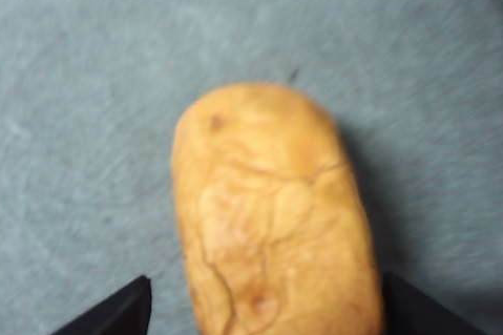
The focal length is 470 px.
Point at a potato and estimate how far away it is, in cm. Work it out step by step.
Position in the image: (274, 228)
Endpoints: (186, 273), (370, 240)
Apparent span = sqrt((370 - 186)^2 + (273 - 240)^2) = 187 px
Actual span ≈ 4.2 cm
Distance from the camera = focal length * actual span / apparent span = 470 * 4.2 / 187 = 10.6 cm
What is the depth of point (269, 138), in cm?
11.2
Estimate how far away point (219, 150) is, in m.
0.113
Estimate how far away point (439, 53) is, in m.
0.161
